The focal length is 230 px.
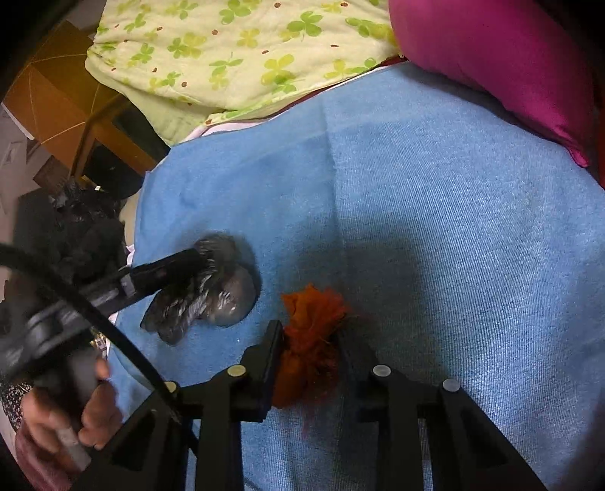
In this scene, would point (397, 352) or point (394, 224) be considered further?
point (394, 224)

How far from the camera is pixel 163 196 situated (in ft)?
1.368

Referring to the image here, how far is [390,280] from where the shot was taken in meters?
0.117

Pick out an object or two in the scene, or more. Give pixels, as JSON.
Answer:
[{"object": "flowered quilt", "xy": [235, 57]}]

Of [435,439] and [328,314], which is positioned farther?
[328,314]

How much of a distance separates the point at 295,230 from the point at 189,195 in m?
0.313

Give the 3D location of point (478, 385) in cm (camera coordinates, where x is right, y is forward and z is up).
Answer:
(7.6, 7.0, -5.3)

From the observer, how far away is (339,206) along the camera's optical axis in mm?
159

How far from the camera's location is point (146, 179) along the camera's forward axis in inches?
18.34

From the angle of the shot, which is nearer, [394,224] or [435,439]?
[435,439]

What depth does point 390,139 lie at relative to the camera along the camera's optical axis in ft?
0.563

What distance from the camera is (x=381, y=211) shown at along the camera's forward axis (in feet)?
0.460

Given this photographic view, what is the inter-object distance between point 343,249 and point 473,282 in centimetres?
8.0

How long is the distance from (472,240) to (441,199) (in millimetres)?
34

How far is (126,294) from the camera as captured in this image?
8.7 cm

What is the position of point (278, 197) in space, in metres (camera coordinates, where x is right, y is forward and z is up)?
(-0.027, 0.215, 0.065)

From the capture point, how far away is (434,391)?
6.6 cm

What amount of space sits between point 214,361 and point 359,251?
0.139 metres
